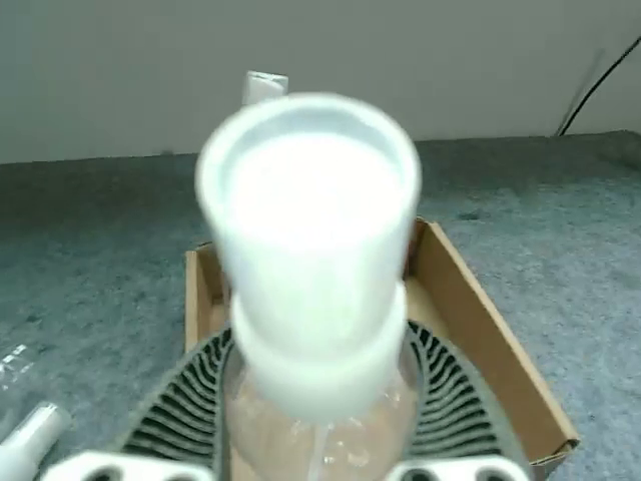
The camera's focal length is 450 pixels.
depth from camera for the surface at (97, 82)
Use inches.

14.6

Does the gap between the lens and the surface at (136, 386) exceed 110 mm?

Yes

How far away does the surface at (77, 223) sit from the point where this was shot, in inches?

13.3

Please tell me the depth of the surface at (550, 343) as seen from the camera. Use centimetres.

27.5

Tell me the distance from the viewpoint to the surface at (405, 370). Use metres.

0.108

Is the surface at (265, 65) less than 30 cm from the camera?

No

